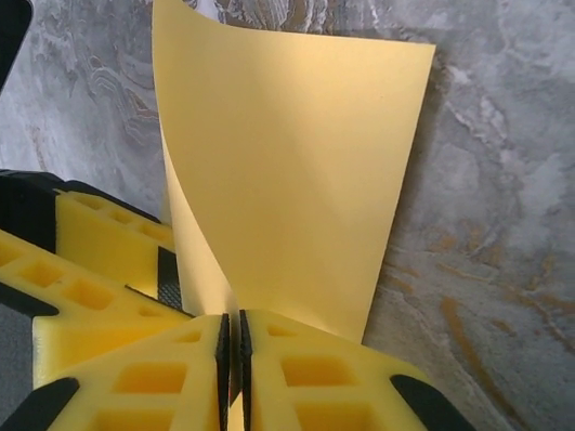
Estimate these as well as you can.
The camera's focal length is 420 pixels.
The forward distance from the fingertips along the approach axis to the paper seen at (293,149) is 0.029 meters.
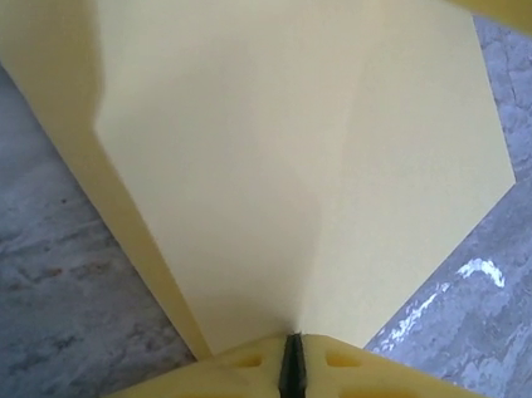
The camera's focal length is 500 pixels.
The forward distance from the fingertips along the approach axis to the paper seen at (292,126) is 0.017 meters.
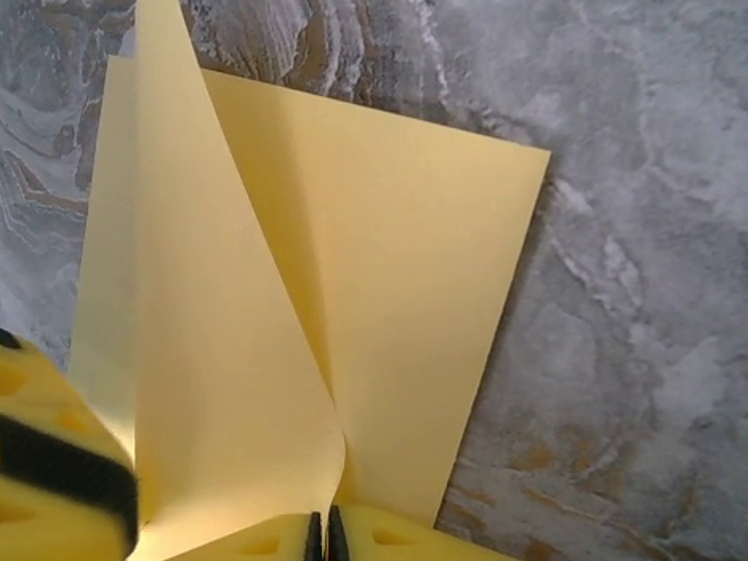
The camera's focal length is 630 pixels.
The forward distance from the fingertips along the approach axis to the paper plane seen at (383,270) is 0.012 meters.
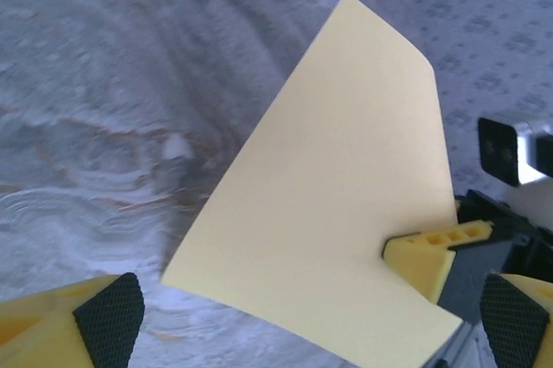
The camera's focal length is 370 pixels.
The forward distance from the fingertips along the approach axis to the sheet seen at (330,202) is 0.111 meters.
